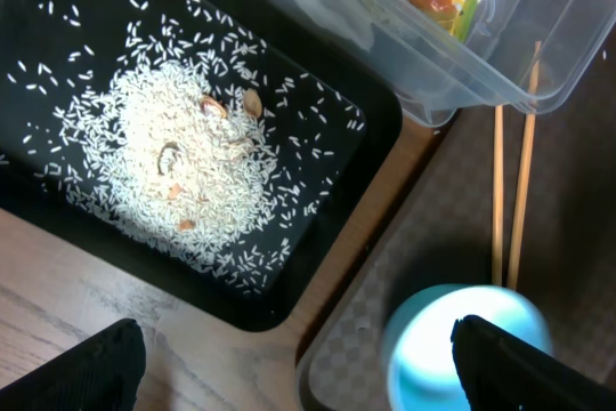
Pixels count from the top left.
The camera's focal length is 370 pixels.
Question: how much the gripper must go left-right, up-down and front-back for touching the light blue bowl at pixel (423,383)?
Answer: 10.7 cm to the right, 19.3 cm down, 13.9 cm forward

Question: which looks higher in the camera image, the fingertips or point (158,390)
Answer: the fingertips

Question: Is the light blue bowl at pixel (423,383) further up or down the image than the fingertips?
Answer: down

